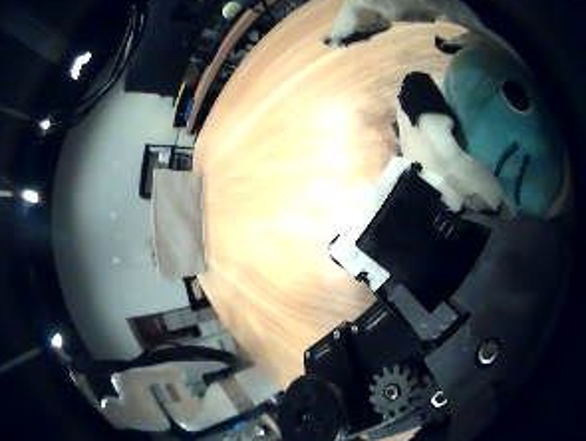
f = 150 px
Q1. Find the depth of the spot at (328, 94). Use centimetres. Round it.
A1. 10 cm.

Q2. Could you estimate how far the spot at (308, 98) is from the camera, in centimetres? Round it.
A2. 11 cm.

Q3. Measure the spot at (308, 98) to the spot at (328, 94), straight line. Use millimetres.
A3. 23 mm.

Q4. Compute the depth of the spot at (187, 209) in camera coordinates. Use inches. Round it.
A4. 16 in.

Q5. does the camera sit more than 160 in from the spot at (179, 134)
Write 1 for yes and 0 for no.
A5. 0

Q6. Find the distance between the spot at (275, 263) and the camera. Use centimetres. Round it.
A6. 16 cm.

